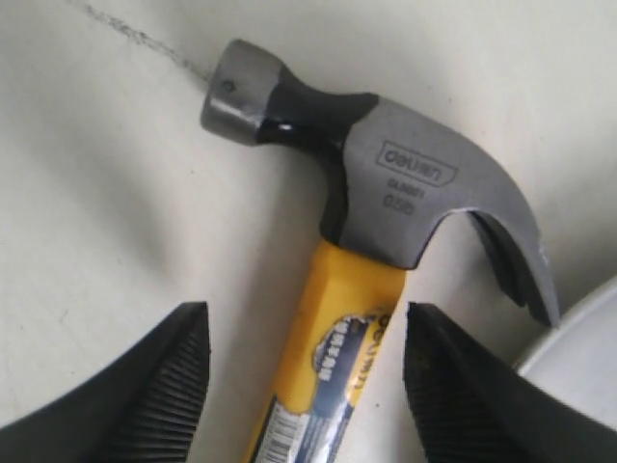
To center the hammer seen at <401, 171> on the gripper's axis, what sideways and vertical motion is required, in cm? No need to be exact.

2 to the right, then 4 up

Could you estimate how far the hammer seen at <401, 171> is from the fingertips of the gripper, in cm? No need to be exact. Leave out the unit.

5

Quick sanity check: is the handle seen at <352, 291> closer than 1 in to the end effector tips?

Yes

